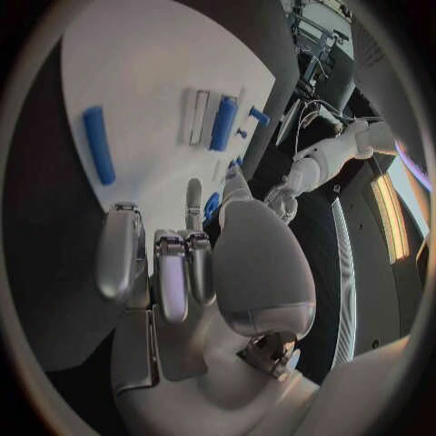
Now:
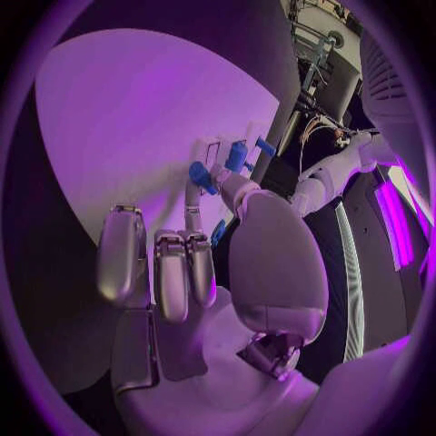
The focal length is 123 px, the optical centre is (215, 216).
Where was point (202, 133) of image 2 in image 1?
[192, 83]
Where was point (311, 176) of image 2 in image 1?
[306, 156]
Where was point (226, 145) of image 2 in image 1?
[215, 96]
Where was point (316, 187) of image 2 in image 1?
[311, 167]
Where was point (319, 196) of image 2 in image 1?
[313, 176]
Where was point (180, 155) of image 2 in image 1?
[170, 98]
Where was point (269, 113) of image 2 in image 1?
[264, 86]
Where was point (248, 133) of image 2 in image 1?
[241, 95]
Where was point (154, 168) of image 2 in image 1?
[145, 104]
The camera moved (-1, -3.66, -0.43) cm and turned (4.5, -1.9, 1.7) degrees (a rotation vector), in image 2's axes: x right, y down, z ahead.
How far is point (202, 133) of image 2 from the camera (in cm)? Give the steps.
Match in image 1: (192, 83)
Lens distortion: too large to triangulate
Depth by eye ≈ 11.0 cm
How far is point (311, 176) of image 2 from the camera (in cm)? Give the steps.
Match in image 1: (306, 156)
Lens distortion: too large to triangulate
Depth by eye ≈ 32.0 cm
